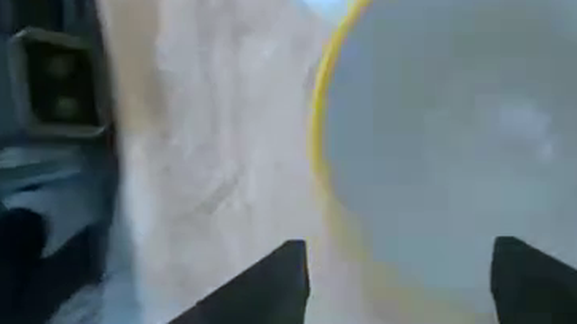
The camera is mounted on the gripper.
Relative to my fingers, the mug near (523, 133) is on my right.
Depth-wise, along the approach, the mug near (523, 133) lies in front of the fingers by 106 millimeters.
